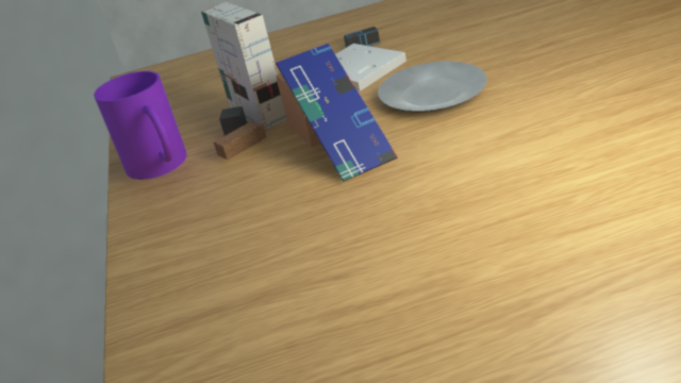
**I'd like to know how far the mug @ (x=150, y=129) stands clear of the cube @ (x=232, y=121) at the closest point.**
5.5cm.

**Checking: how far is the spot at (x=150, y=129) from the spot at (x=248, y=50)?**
15.7cm.

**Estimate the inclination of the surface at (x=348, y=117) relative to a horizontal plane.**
37°.

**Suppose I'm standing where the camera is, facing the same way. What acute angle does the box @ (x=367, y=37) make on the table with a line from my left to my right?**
17°.

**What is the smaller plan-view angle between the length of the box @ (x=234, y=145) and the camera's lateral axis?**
43°.

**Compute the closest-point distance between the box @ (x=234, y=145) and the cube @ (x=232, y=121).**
1.5cm.

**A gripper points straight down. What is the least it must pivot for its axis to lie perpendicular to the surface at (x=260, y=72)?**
90°.

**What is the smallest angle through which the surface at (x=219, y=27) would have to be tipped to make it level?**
90°.

